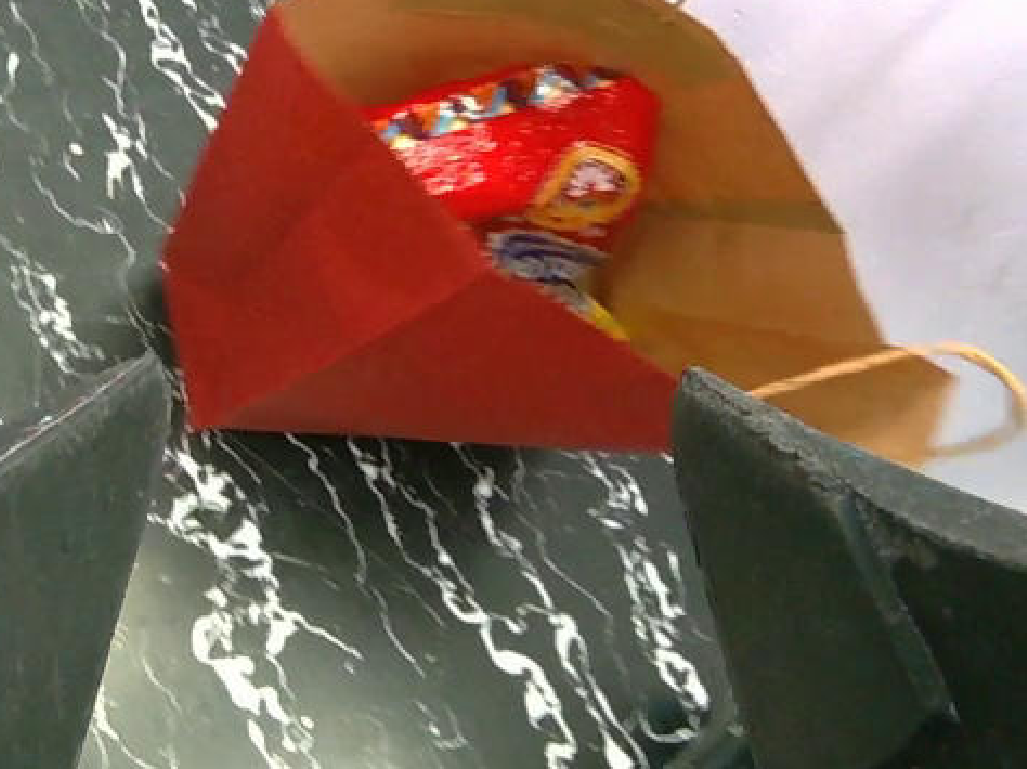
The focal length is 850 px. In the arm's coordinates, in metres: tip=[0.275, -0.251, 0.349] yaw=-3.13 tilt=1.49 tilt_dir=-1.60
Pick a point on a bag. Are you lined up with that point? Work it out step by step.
Bag: at (375, 313)
Going straight down, the gripper lands at: (69, 674)
Error right in the image ≈ 0.052 m
Error up in the image ≈ 0.102 m
Image right, in the arm's axes = (cos(yaw), sin(yaw)) = (cos(-3.13), sin(-3.13)) = (-1.000, -0.012)
Image up, in the arm's axes = (-sin(yaw), cos(yaw)) = (0.012, -1.000)
Move = error right * image right + error up * image up = 0.052 * (-1.000, -0.012) + 0.102 * (0.012, -1.000) = (-0.051, -0.103) m
New position = tip + move = (0.275, -0.251) + (-0.051, -0.103) = (0.224, -0.354) m
Length of the move = sqrt((-0.051)^2 + (-0.103)^2) = 0.115 m
Lined up (within 0.02 m)? 0.115 >= 0.02, so no
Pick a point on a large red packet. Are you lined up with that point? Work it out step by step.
Large red packet: at (531, 146)
Going straight down, the gripper lands at: (69, 674)
Error right in the image ≈ 0.117 m
Error up in the image ≈ 0.202 m
Image right, in the arm's axes = (cos(yaw), sin(yaw)) = (cos(-3.13), sin(-3.13)) = (-1.000, -0.012)
Image up, in the arm's axes = (-sin(yaw), cos(yaw)) = (0.012, -1.000)
Move = error right * image right + error up * image up = 0.117 * (-1.000, -0.012) + 0.202 * (0.012, -1.000) = (-0.115, -0.203) m
New position = tip + move = (0.275, -0.251) + (-0.115, -0.203) = (0.160, -0.454) m
Length of the move = sqrt((-0.115)^2 + (-0.203)^2) = 0.233 m
Lined up (within 0.02 m)? 0.233 >= 0.02, so no
